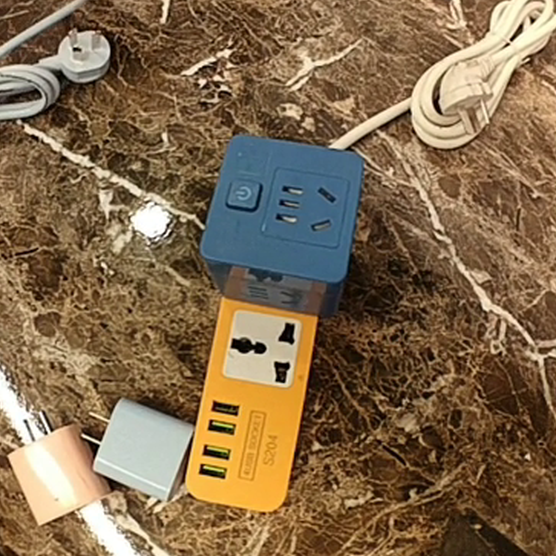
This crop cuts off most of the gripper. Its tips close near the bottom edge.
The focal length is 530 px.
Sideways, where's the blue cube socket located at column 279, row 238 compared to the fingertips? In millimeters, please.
right: 23mm
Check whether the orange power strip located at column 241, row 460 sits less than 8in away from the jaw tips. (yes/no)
yes
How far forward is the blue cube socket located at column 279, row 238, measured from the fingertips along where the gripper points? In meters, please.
0.129m
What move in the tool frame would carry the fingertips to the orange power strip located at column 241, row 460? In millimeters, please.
right: 10mm; down: 92mm; forward: 117mm
